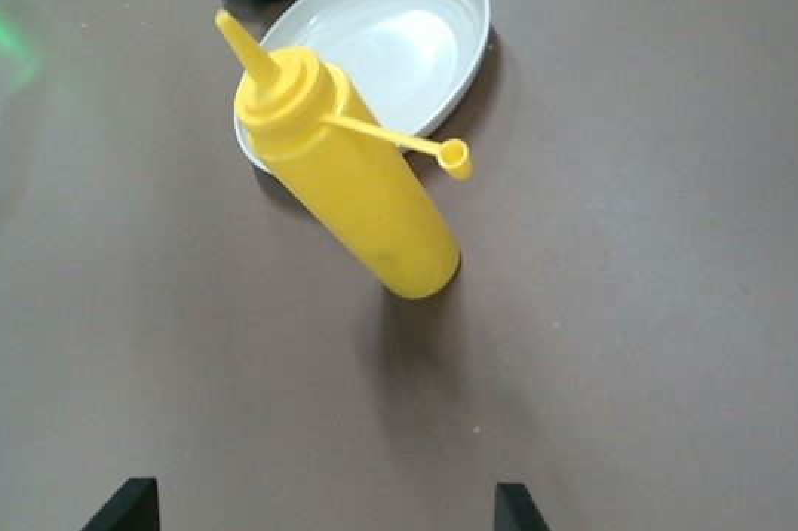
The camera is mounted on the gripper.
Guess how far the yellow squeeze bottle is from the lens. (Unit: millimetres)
210
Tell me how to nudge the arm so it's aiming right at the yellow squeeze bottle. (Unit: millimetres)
left 9 / up 109
